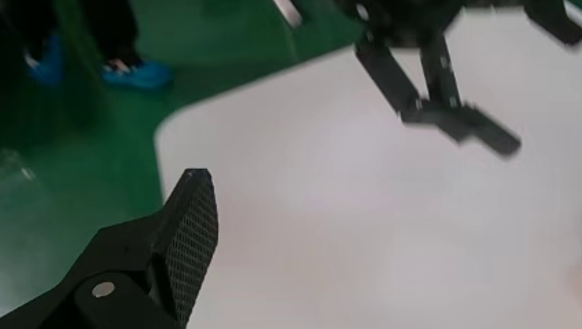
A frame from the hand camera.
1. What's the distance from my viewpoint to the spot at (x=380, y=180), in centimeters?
Approximately 63.4 centimeters
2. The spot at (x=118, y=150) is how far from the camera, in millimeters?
Approximately 2180 millimeters
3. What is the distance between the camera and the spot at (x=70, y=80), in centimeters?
Approximately 264.3 centimeters
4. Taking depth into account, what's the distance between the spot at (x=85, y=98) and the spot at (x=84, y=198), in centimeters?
Approximately 61.5 centimeters
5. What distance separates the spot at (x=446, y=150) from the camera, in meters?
Approximately 0.643 meters
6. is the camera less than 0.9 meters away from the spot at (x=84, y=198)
Nope
